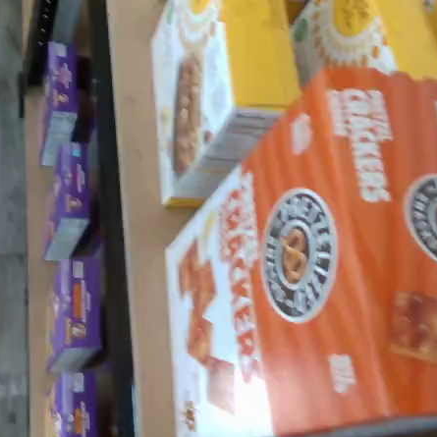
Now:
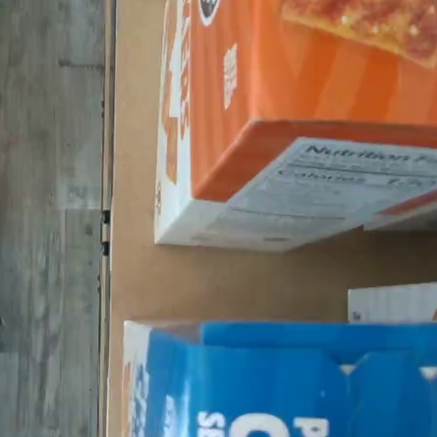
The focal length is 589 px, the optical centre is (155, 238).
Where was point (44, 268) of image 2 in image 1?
out of view
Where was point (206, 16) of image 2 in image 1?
[287, 314]
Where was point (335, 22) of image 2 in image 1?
[418, 351]
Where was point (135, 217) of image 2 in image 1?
[162, 432]
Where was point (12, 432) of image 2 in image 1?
out of view
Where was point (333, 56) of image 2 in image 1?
[422, 372]
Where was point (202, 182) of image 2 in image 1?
[298, 430]
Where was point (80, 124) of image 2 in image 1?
[1, 311]
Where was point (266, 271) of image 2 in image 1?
out of view
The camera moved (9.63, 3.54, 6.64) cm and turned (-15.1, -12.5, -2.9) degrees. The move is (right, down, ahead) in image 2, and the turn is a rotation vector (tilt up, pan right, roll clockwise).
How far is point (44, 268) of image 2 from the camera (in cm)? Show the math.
Match in image 1: out of view, so can't triangulate
Depth by eye ≈ 101.9 cm
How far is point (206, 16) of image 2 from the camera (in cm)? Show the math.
Match in image 1: (287, 314)
Lens distortion: small
With the camera's turn undone = (287, 314) rotated by (15.1, 12.5, 2.9) degrees = (431, 168)
Shift in x = 431 - 206 = 225 px
Pixels from centre = 431 - 155 = 276 px
Depth = (focal length · move right - pixels from centre · move ahead) / shift = (589 · 9.63 - 276 · 6.64) / 225 = (5672.07 - 1832.64) / 225 = 3839.43 / 225 = 17.1 cm
